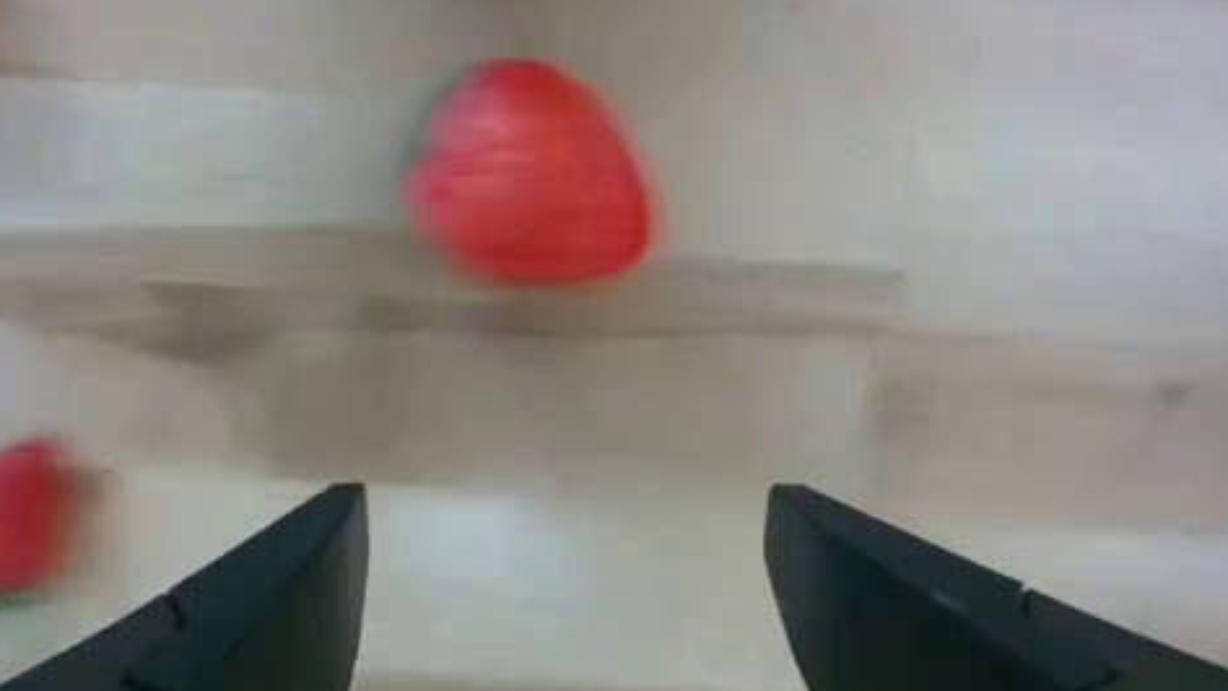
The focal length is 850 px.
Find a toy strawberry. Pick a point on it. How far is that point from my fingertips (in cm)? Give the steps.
Where the fingertips would meet: at (590, 520), depth ≈ 10.9 cm
Toy strawberry: at (528, 175), depth ≈ 15.1 cm
Ahead = object depth - fingertip depth = 15.1 - 10.9 = 4.2 cm
Right of the fingertips ≈ -0.7 cm
Down from the fingertips ≈ -5.4 cm
Straight-line distance = √(ahead² + right² + down²) = √(4.2² + (-0.7)² + (-5.4)²) = 6.9 cm
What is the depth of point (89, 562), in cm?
20.0
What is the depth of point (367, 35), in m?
0.189
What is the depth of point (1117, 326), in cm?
18.8
